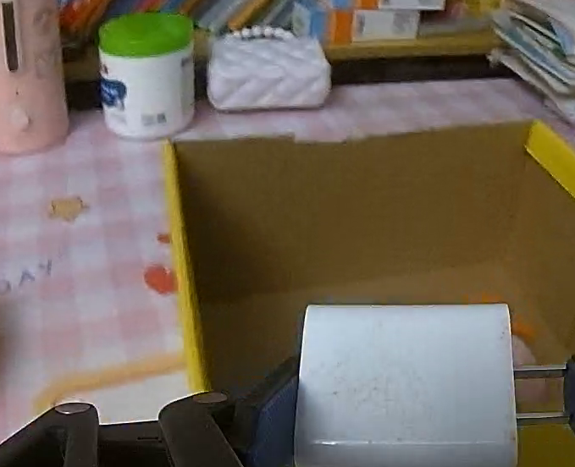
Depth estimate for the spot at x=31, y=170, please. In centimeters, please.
In camera coordinates, the spot at x=31, y=170 has a depth of 55 centimetres.
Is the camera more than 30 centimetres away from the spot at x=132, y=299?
yes
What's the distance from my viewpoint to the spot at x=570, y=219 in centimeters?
From where the picture was taken, the spot at x=570, y=219 is about 36 centimetres away.
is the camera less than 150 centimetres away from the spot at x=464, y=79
yes
